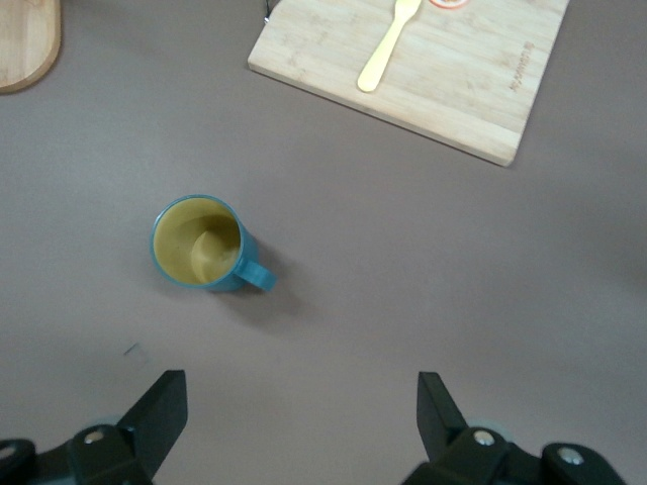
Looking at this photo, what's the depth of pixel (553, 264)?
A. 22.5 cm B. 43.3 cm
B.
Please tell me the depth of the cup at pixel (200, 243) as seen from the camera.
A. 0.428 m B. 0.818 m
A.
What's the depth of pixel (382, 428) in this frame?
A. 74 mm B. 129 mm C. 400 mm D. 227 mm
C.
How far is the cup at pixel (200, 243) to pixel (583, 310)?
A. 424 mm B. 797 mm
A.
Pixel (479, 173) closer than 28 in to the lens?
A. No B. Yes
B.
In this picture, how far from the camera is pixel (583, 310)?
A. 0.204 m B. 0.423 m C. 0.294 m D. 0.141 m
B.
